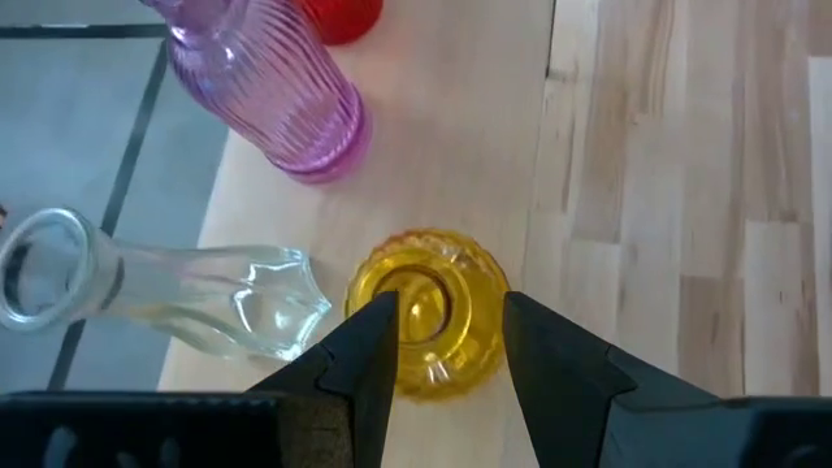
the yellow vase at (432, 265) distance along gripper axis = 21 millimeters
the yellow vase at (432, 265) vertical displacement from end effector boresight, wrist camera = Up 4 millimeters
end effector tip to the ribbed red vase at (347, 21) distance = 220 millimeters
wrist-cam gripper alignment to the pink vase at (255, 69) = Left 76 millimeters, then up 61 millimeters
